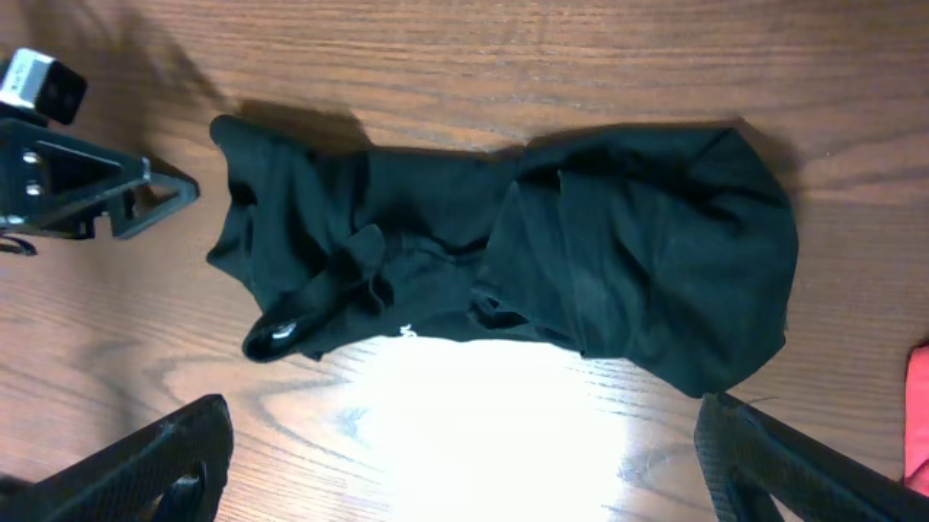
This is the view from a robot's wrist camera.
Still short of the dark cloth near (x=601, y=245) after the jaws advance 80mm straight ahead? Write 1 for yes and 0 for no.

1

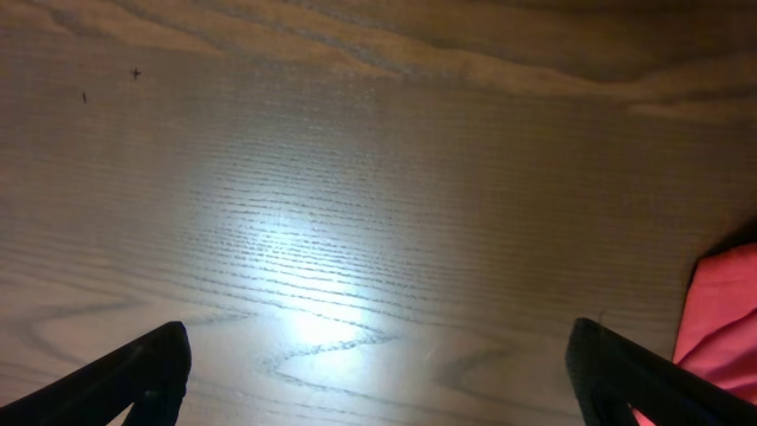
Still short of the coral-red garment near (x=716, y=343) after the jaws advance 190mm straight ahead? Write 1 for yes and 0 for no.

0

